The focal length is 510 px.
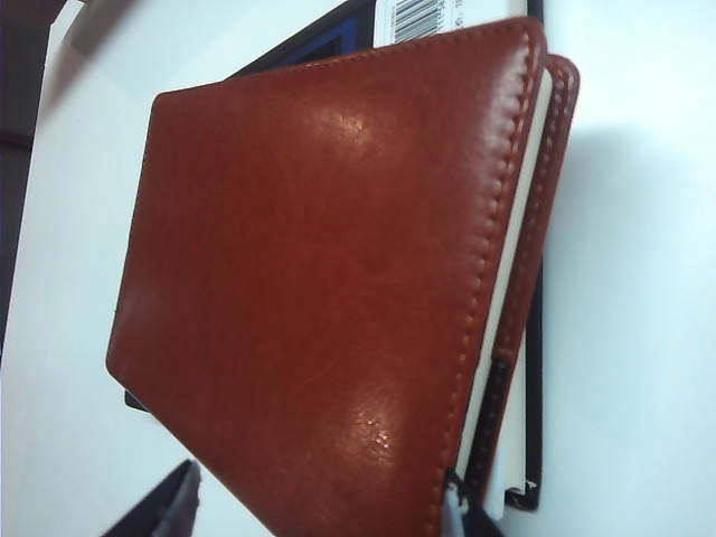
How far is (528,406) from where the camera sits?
0.476 ft

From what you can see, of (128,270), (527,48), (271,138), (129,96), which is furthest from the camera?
(129,96)

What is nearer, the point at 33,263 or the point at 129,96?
the point at 129,96

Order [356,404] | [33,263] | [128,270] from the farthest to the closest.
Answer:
[33,263], [128,270], [356,404]

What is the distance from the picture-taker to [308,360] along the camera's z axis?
0.483 feet

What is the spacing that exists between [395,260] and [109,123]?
0.448m

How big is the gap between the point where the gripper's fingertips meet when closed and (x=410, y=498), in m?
0.031

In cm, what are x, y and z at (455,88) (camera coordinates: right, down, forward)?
(2.2, -4.2, 12.0)

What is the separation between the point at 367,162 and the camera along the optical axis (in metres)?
0.140

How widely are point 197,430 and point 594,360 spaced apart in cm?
13.8

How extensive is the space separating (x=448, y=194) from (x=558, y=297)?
5.3 cm

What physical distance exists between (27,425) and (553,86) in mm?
610

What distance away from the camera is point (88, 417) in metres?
0.403

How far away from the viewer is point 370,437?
12.6cm

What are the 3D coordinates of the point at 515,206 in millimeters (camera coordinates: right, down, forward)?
(33, -13, 111)

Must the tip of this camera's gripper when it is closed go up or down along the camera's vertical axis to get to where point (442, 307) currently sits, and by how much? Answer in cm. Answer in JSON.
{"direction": "up", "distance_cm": 2.8}

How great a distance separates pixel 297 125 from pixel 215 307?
74 millimetres

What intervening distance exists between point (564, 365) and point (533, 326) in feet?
0.044

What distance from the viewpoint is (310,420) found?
14.3cm

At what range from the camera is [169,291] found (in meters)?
0.221

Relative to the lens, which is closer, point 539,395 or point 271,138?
point 539,395

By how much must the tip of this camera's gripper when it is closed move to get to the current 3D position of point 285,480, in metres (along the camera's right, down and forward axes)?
(-0.014, 0.024, 0.051)

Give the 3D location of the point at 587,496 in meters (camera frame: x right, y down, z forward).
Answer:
(0.058, 0.060, 0.133)

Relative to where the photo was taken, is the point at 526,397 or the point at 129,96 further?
the point at 129,96

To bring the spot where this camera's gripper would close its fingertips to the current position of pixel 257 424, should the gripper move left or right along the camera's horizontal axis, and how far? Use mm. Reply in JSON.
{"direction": "left", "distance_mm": 25}

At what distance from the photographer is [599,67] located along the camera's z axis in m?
0.148

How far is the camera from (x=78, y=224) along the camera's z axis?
50.3 cm
